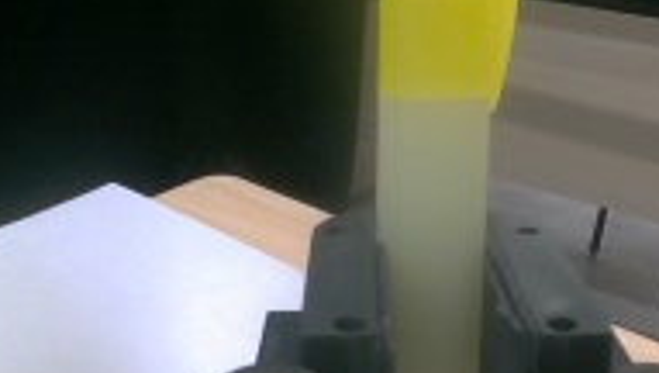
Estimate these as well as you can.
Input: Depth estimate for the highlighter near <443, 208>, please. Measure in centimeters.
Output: Around 8.8 cm.
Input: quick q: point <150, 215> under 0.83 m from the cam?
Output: Yes.
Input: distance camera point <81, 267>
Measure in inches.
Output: Around 18.2 in.
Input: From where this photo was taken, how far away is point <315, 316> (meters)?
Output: Around 0.079 m.
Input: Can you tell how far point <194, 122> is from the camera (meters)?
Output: Around 1.034 m.
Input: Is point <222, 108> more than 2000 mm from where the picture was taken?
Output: No.
